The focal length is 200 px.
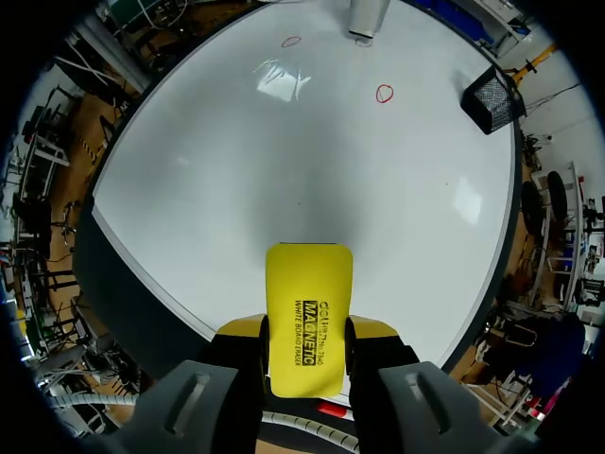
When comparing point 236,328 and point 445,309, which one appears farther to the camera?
point 445,309

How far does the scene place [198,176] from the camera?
183 millimetres

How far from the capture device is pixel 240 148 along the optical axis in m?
0.18

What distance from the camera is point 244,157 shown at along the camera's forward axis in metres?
0.18

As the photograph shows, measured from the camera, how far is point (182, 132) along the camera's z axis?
0.18 meters

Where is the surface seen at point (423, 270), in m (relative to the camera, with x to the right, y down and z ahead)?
(0.125, 0.043, 0.187)

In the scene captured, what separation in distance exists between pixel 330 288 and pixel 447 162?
0.22 m

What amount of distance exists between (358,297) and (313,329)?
3.58 inches

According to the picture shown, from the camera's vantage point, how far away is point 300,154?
18.7cm

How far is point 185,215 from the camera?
0.593 feet

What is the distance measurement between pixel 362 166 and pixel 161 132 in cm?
25.3

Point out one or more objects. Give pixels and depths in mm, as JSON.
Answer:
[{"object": "flat yellow eraser", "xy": [304, 285], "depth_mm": 108}]

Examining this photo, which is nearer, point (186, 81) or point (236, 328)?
point (236, 328)

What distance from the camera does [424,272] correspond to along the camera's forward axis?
0.19 metres

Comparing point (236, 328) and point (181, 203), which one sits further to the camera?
point (181, 203)

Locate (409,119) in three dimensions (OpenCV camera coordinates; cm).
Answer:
(12.5, -13.7, 19.3)

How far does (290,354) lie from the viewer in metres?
0.11

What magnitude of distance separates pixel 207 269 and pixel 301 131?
6.64 inches
